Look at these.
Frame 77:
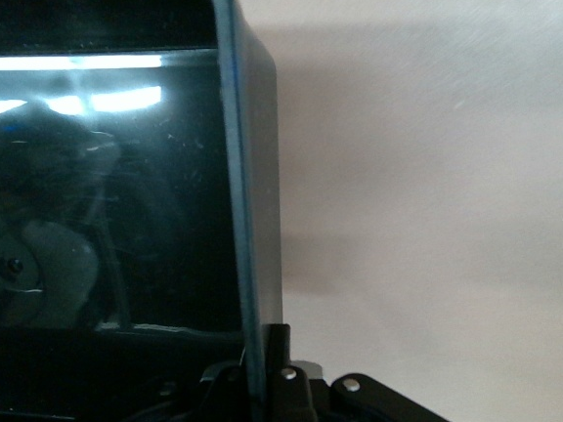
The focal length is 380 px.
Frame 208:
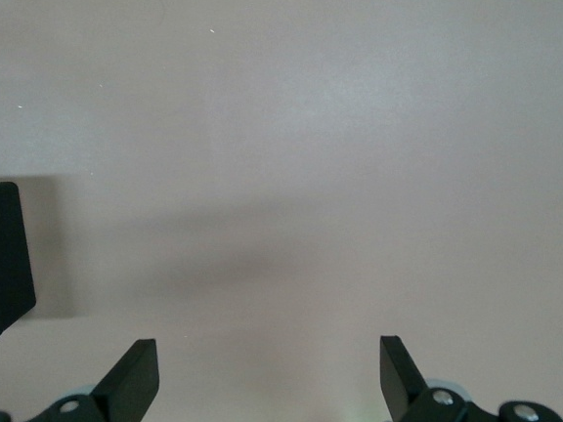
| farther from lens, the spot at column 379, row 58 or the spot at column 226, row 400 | The spot at column 226, row 400. |
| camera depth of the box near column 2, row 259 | 59.2 cm. |
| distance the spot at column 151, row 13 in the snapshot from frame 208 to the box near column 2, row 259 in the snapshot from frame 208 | 44.3 cm. |
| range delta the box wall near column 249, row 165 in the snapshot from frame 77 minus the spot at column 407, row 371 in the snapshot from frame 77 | -16.8 cm. |
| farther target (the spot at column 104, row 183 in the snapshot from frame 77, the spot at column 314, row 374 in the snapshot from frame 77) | The spot at column 314, row 374 in the snapshot from frame 77. |
